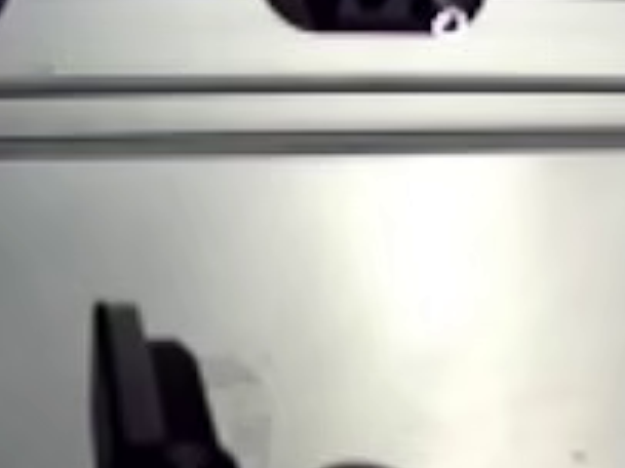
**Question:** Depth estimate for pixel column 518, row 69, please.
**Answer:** 57.0 cm.

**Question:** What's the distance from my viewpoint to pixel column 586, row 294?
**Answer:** 62.5 cm.

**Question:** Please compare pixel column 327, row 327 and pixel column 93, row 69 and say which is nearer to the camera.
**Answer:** Pixel column 93, row 69.

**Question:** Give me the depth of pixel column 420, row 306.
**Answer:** 60.1 cm.

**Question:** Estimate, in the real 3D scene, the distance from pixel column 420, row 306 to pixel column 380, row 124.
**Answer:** 9.8 cm.

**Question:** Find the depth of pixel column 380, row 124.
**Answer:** 56.3 cm.

